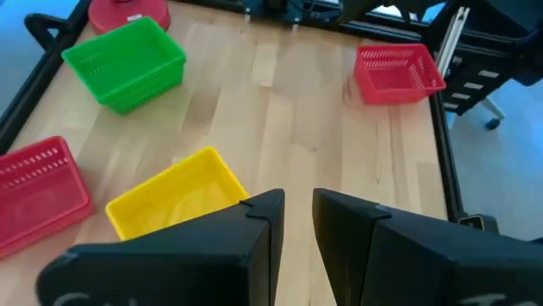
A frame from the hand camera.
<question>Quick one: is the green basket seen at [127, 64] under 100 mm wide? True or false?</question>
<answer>False</answer>
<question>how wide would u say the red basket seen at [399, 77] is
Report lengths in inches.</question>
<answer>6</answer>
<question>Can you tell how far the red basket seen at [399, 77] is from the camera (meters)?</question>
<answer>0.60</answer>
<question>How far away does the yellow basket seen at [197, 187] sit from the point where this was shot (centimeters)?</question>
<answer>42</answer>
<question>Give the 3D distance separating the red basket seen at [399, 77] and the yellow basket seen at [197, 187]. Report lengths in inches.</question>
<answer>19</answer>
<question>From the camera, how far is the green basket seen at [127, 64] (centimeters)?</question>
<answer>51</answer>
